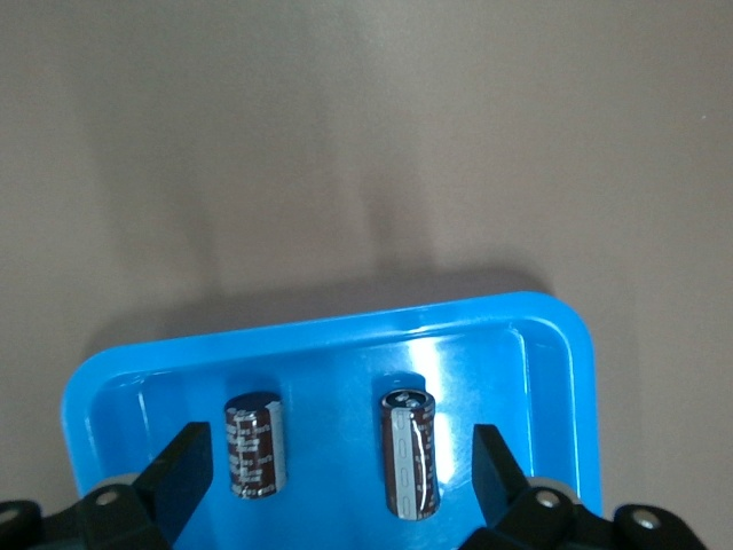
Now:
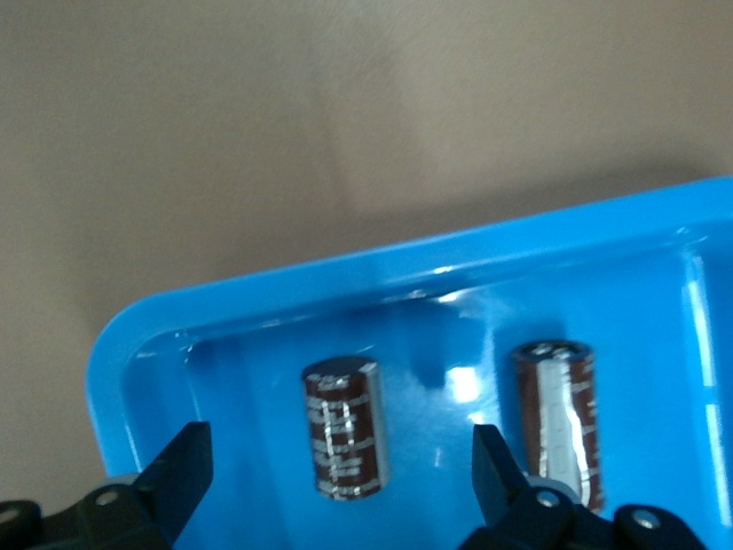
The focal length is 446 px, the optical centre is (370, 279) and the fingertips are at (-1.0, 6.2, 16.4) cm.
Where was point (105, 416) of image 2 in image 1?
[76, 432]
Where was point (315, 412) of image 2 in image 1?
[230, 436]
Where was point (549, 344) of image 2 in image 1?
[407, 393]
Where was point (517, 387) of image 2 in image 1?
[380, 424]
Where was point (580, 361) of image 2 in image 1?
[421, 410]
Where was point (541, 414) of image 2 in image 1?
[393, 445]
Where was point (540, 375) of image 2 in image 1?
[392, 418]
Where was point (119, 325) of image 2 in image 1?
[90, 368]
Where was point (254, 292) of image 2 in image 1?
[190, 351]
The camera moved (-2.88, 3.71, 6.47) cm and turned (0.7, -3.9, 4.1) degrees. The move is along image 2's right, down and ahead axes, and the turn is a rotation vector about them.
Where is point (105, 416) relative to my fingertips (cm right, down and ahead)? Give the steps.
Same point in image 1: (76, 432)
Lens distortion: small
With the camera's turn undone = (76, 432) rotated by (-0.7, 3.9, -4.1) degrees = (128, 451)
Shift in y = 451 - 416 = 35 px
Pixels from centre = 451 - 279 = 172 px
Depth = (focal length * move down - pixels from centre * move ahead) / shift = (446 * 3.71 - 172 * 6.47) / 35 = (1654.66 - 1112.84) / 35 = 541.82 / 35 = 15.5 cm
Right of the camera = (x - centre x) * depth / focal length = (105 - 370) * 15.5 / 446 = -9.2 cm
Down from the camera = (y - centre y) * depth / focal length = (416 - 279) * 15.5 / 446 = 4.8 cm
From the fingertips = (right, down, depth) - fingertips = (-9.2, 4.8, 15.5) - (-1.0, 6.2, 16.4) = (-8.2, -1.4, -0.9) cm
Between the fingers? no
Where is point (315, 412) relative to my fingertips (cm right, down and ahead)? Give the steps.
Same point in image 1: (230, 436)
Lens distortion: small
With the camera's turn undone = (230, 436) rotated by (-0.7, 3.9, -4.1) degrees = (274, 448)
Shift in x = 274 - 315 = -41 px
Pixels from centre = 274 - 370 = -96 px
Depth = (focal length * move right - pixels from centre * move ahead) / shift = (446 * (-2.88) - (-96) * 6.47) / (-41) = (-1284.48 - (-621.12)) / (-41) = -663.36 / (-41) = 16.2 cm
Right of the camera = (x - centre x) * depth / focal length = (315 - 370) * 16.2 / 446 = -2.0 cm
Down from the camera = (y - centre y) * depth / focal length = (412 - 279) * 16.2 / 446 = 4.8 cm
From the fingertips = (right, down, depth) - fingertips = (-2.0, 4.8, 16.2) - (-1.0, 6.2, 16.4) = (-1.0, -1.4, -0.2) cm
Between the fingers? maybe
